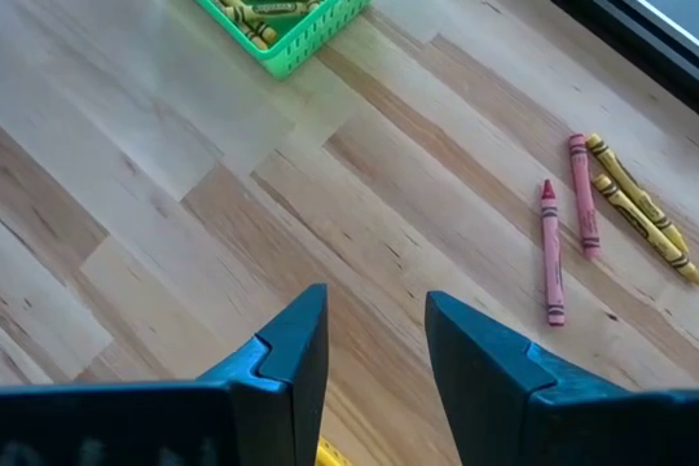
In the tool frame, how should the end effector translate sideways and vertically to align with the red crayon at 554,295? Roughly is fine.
right: 12 cm, down: 7 cm
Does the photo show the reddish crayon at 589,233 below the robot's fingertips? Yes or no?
no
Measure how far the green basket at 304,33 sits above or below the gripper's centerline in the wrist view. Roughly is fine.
up: 8 cm
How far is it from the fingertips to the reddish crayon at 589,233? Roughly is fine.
21 cm
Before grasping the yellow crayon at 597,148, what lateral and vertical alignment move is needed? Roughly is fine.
right: 15 cm, up: 1 cm
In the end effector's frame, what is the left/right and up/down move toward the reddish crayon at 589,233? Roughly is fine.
right: 14 cm, down: 4 cm
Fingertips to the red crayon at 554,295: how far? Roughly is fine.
19 cm
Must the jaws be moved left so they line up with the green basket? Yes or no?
yes
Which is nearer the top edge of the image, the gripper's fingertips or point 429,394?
the gripper's fingertips
